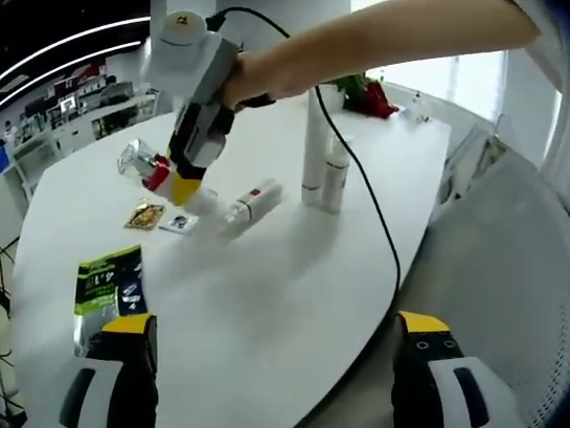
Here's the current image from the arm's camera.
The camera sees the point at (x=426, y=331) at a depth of 0.08 m.
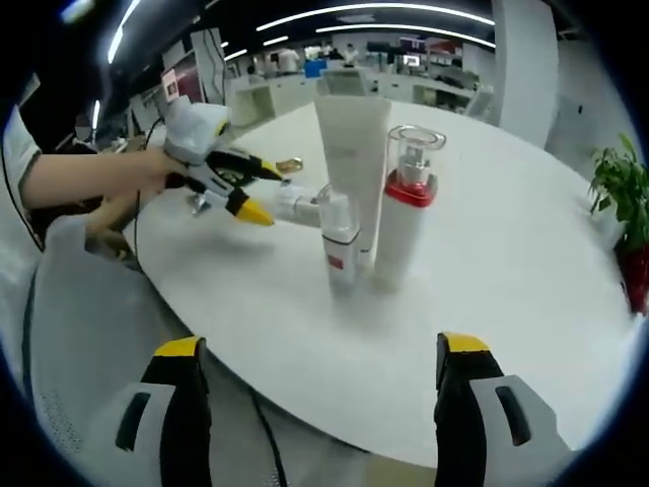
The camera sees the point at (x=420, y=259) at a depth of 0.25 m.
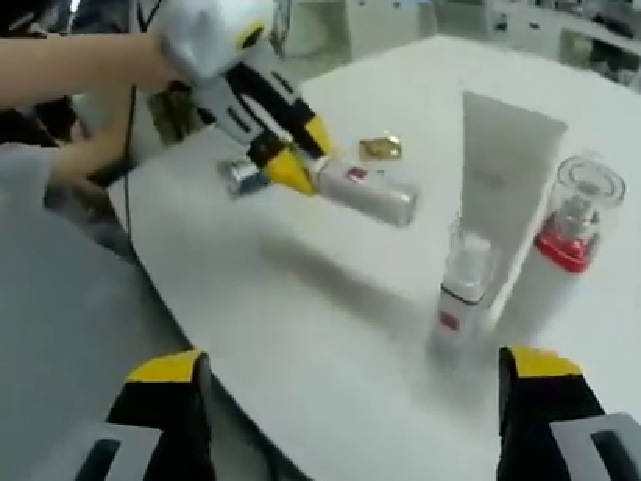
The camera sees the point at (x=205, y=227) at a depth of 0.41 m.
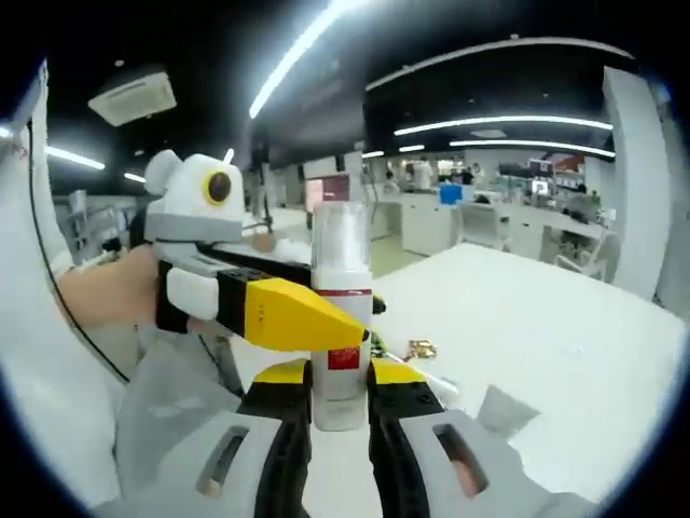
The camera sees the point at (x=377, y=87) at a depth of 3.00 m.
